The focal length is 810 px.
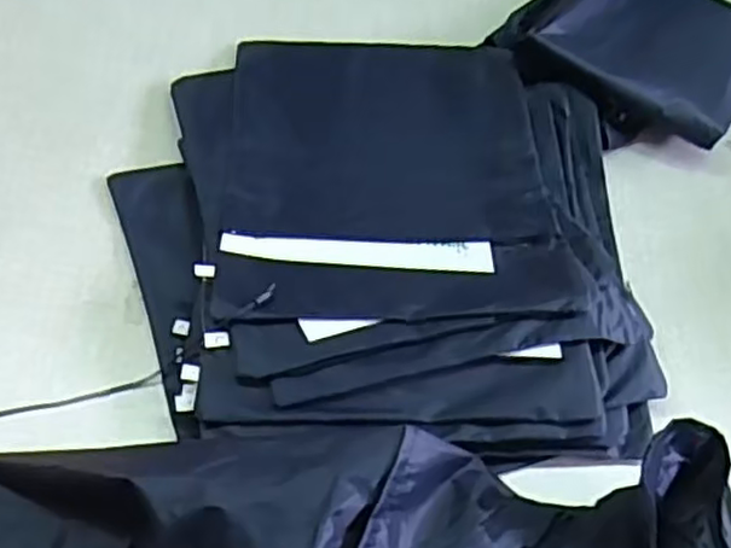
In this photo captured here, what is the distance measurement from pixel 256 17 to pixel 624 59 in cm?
37.2

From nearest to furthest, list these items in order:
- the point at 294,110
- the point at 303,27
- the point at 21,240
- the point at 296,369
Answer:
the point at 296,369, the point at 21,240, the point at 294,110, the point at 303,27

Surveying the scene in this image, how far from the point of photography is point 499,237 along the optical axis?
660 mm

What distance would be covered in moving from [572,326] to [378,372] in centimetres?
14.6

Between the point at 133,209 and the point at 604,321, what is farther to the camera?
the point at 133,209

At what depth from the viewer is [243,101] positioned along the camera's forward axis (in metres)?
0.742

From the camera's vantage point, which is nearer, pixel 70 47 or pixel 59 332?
pixel 59 332

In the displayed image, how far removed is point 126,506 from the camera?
45.5cm

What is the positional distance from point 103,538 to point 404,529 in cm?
19.3

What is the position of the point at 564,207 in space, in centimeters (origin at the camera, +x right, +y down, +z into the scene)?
(17.2, -5.8, 70.2)

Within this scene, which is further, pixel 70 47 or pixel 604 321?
pixel 70 47

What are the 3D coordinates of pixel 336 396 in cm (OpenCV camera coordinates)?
(-2.0, 8.4, 55.7)

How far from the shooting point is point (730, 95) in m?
0.772

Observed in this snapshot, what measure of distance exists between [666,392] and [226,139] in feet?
1.364

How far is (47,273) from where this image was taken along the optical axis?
0.634 meters

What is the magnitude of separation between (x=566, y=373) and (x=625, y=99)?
0.319 meters

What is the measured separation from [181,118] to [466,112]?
260 mm

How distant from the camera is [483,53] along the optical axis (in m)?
0.823

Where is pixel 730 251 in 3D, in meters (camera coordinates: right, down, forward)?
(0.322, -0.020, 0.716)

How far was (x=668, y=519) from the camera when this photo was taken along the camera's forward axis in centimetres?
50.9

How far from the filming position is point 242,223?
647mm

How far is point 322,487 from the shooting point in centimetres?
43.9

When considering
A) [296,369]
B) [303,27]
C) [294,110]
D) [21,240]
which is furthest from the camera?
[303,27]
